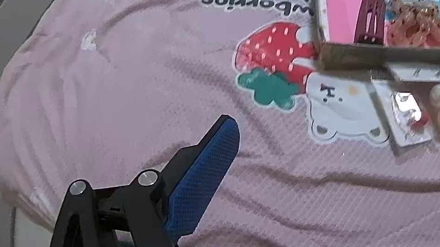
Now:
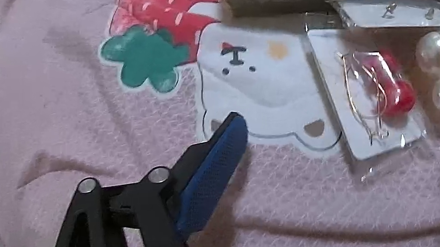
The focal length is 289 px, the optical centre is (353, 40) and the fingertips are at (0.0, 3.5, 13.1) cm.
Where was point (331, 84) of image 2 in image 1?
[386, 110]
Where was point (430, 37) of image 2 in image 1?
[437, 87]
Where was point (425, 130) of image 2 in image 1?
[433, 135]
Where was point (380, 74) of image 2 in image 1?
[410, 106]
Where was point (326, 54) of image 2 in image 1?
[382, 94]
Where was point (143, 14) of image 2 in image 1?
[262, 61]
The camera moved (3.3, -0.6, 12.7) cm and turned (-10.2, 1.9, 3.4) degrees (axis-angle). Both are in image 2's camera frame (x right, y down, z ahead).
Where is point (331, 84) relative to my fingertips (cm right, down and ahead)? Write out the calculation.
In image 1: (386, 110)
Lens distortion: small
With the camera's turn undone = (386, 110) rotated by (10.2, -1.9, -3.4) degrees = (378, 55)
Disparity in x = 378 - 331 = 47 px
Pixels from centre = 378 - 353 = 25 px
Depth = (focal length * move right - pixels from centre * move ahead) / disparity = (289 * 3.3 - 25 * 12.7) / 47 = (953.7 - 317.5) / 47 = 636.2 / 47 = 13.5 cm
Right of the camera = (x - centre x) * depth / focal length = (331 - 353) * 13.5 / 289 = -1.0 cm
Down from the camera = (y - centre y) * depth / focal length = (84 - 40) * 13.5 / 289 = 2.1 cm
From the fingertips = (right, down, depth) - fingertips = (-1.0, 2.1, 13.5) - (0.0, 3.5, 13.1) = (-1.0, -1.4, 0.4) cm
Between the fingers? maybe
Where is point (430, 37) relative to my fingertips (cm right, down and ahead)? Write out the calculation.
In image 1: (437, 87)
Lens distortion: small
With the camera's turn undone = (437, 87) rotated by (10.2, -1.9, -3.4) degrees = (427, 30)
Disparity in y = 30 - 37 = -7 px, too small to triangulate
Depth by eye ~ 13.9 cm
Right of the camera = (x - centre x) * depth / focal length = (430 - 353) * 13.9 / 289 = 3.7 cm
Down from the camera = (y - centre y) * depth / focal length = (37 - 40) * 13.9 / 289 = -0.1 cm
From the fingertips = (right, down, depth) - fingertips = (3.7, -0.1, 13.9) - (0.0, 3.5, 13.1) = (3.7, -3.6, 0.8) cm
Between the fingers? no
